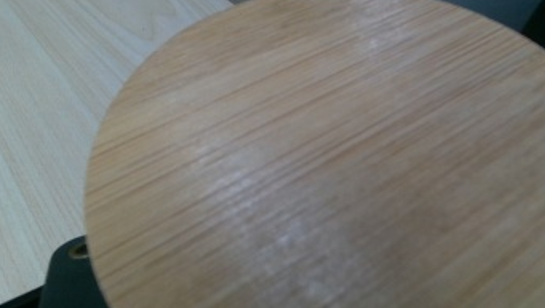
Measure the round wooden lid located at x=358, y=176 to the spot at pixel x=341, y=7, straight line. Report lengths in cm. 3.1 centimetres.
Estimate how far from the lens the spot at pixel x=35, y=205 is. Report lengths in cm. 14.7 centimetres.
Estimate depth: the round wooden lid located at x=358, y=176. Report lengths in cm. 3.7 centimetres.
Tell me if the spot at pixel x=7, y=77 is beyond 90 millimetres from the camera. Yep.
